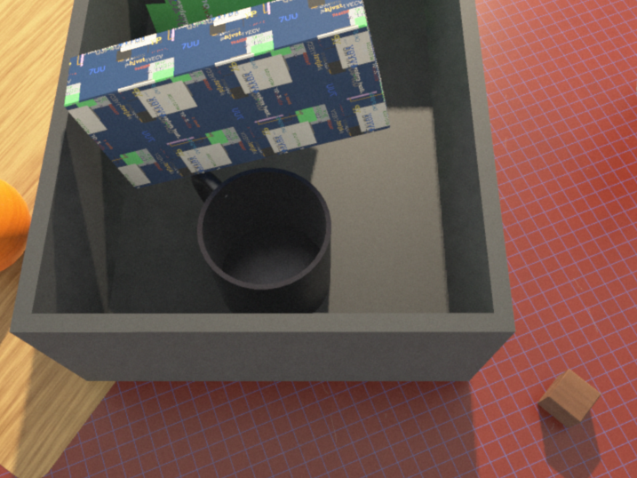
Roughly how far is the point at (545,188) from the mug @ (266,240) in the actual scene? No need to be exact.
About 217 millimeters.

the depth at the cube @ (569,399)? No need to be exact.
About 416 millimeters.

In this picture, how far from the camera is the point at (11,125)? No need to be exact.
About 534 millimeters.

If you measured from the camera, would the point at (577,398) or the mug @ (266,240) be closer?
The point at (577,398).

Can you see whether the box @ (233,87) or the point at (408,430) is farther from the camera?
The point at (408,430).

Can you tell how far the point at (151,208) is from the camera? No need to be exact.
About 498 millimeters.

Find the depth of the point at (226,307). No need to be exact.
About 465 millimeters.

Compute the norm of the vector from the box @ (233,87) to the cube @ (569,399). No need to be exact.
About 281 millimeters.

